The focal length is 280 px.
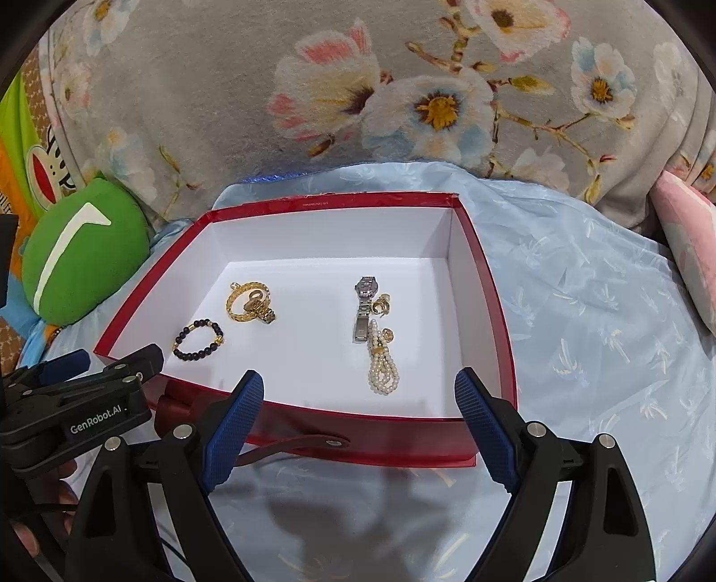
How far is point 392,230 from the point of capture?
1.037 ft

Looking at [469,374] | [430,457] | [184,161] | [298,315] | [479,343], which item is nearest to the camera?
[469,374]

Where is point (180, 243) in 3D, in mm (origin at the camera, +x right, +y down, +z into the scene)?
(-220, -71, 285)

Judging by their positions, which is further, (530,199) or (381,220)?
(530,199)

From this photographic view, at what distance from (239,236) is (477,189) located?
34.3 cm

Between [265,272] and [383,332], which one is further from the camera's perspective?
[265,272]

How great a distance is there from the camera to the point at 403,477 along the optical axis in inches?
6.63

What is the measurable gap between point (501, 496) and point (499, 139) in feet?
1.581

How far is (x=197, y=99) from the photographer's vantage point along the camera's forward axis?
29.9cm

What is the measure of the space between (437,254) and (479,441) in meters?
0.270

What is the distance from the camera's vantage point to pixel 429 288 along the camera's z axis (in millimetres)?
298

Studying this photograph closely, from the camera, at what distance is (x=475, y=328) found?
0.668ft

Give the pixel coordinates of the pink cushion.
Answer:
(689,242)

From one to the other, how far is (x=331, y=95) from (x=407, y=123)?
0.403 ft

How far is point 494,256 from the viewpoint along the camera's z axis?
33.0 cm

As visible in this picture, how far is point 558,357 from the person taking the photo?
0.219 metres

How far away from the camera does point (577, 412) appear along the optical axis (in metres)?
0.175

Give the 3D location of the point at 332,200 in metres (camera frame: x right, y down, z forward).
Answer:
(-0.031, -0.114, 0.299)
